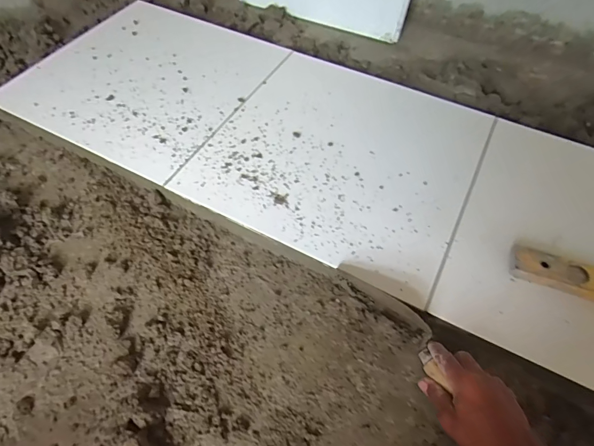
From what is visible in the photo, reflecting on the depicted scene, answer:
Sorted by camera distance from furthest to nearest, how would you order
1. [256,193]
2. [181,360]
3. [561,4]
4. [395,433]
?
[561,4] > [256,193] > [181,360] > [395,433]

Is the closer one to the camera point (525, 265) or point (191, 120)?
point (525, 265)

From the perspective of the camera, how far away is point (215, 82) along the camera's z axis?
2.725ft

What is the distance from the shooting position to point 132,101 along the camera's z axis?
2.587ft

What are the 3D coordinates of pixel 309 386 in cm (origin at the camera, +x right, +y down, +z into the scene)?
(1.8, 23.5, 51.1)

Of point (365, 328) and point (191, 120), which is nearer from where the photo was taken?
point (365, 328)

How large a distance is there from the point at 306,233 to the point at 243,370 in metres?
0.237

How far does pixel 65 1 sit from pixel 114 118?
54.6 cm

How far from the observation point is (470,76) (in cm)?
84.0

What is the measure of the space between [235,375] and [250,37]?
2.624 feet

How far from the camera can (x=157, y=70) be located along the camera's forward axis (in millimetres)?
848

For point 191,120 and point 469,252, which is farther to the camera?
point 191,120

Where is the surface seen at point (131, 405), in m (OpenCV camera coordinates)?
(-0.218, 0.241, 0.470)

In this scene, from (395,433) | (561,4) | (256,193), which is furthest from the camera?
(561,4)

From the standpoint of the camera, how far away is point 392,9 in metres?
0.962

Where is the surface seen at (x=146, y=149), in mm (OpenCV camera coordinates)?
(-294, -143, 718)

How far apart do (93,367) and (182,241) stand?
234mm

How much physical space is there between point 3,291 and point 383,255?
0.617m

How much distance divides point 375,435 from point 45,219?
0.661 meters

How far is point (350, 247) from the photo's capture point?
59.8 centimetres

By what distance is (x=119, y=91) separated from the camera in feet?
2.640

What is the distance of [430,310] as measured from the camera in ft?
1.782

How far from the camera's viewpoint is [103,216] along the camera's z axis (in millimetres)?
674
